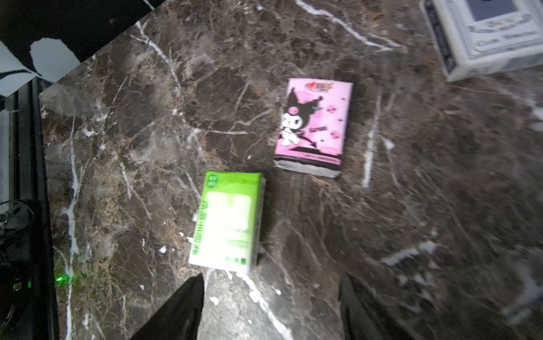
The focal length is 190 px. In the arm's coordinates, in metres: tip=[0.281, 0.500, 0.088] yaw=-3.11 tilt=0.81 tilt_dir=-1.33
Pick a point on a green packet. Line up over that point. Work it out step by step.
Green packet: at (227, 230)
Spot straight below the gripper: (288, 268)
Gap right in the picture: about -0.042 m
Gap up in the picture: about 0.026 m
Picture right, in the arm's axes = (cos(yaw), sin(yaw)) = (cos(-3.11), sin(-3.11)) = (-1.000, -0.032)
Picture up, in the arm's axes = (-sin(yaw), cos(yaw)) = (0.032, -1.000)
Move = gap right * picture right + gap up * picture up = -0.042 * (-1.000, -0.032) + 0.026 * (0.032, -1.000) = (0.043, -0.025) m
Goal = tip + move = (0.281, 0.500) + (0.043, -0.025) = (0.324, 0.475) m
Length of the move = sqrt(0.043^2 + (-0.025)^2) = 0.050 m
Lined up before the move (within 0.02 m)? 0.050 >= 0.02, so no
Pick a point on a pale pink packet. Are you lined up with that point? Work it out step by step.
Pale pink packet: at (315, 110)
Spot straight below the gripper: (288, 268)
Gap right in the picture: about 0.031 m
Gap up in the picture: about 0.113 m
Picture right, in the arm's axes = (cos(yaw), sin(yaw)) = (cos(-3.11), sin(-3.11)) = (-1.000, -0.032)
Picture up, in the arm's axes = (-sin(yaw), cos(yaw)) = (0.032, -1.000)
Move = gap right * picture right + gap up * picture up = 0.031 * (-1.000, -0.032) + 0.113 * (0.032, -1.000) = (-0.027, -0.114) m
Goal = tip + move = (0.281, 0.500) + (-0.027, -0.114) = (0.254, 0.386) m
Length of the move = sqrt((-0.027)^2 + (-0.114)^2) = 0.117 m
Lined up (within 0.02 m)? 0.117 >= 0.02, so no
